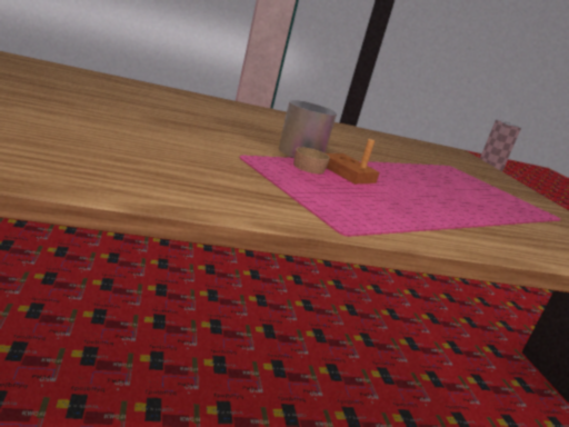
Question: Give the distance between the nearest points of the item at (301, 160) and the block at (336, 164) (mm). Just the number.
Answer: 9

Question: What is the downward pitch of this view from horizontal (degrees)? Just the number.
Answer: 22

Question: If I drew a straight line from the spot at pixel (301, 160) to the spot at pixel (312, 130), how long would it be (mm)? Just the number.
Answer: 70

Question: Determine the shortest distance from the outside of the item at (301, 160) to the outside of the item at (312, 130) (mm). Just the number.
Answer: 9

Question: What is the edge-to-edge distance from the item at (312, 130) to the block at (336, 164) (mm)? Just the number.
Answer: 11

